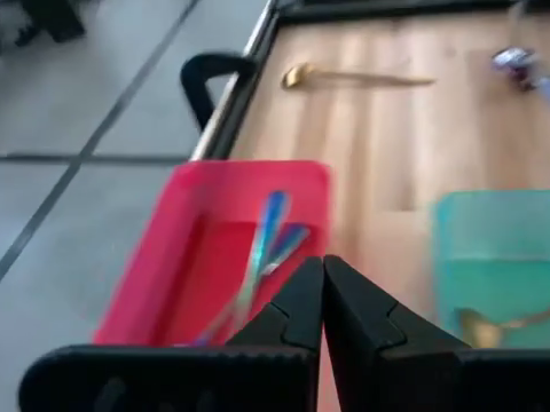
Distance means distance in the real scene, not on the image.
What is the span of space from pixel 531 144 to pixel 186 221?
311mm

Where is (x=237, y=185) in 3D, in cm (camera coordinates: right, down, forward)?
(-3.0, -1.6, 30.6)

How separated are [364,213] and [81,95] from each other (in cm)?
251.6

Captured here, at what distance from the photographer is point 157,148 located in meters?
1.86

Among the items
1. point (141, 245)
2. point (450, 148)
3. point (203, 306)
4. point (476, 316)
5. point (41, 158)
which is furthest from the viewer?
point (41, 158)

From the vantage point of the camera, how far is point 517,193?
8.61 inches

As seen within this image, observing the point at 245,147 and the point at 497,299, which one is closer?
the point at 497,299

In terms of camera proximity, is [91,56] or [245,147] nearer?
[245,147]

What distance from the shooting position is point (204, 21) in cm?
268.5

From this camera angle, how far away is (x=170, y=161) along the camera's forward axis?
1.77m

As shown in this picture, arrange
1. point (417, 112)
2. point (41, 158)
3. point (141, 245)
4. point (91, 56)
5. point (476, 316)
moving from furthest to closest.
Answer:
point (91, 56)
point (41, 158)
point (417, 112)
point (141, 245)
point (476, 316)

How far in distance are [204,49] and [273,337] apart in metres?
2.60

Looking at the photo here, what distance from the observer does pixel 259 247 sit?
29.0 cm

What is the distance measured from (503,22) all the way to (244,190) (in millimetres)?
402

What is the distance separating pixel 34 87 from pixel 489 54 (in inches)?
114.71

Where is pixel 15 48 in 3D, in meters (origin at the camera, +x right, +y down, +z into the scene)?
(-2.093, -1.272, 3.075)

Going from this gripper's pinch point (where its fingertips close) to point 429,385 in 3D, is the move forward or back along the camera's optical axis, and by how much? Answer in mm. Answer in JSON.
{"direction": "back", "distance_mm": 66}

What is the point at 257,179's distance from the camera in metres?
0.29

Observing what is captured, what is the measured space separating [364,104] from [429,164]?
110 millimetres

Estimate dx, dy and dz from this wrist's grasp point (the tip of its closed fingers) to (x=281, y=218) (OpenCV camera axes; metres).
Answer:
(-0.010, -0.010, 0.193)

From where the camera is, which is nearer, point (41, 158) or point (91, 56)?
point (41, 158)

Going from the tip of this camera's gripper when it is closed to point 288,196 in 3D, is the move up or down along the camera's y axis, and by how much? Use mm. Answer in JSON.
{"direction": "up", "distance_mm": 28}

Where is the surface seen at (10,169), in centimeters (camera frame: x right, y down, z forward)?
(-139.2, -19.0, 200.7)

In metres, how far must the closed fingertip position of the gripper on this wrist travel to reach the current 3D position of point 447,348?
0.05

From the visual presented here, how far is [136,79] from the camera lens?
2.35 metres

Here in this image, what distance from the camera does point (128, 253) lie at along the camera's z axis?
146.7 centimetres

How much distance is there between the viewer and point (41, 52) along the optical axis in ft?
9.58
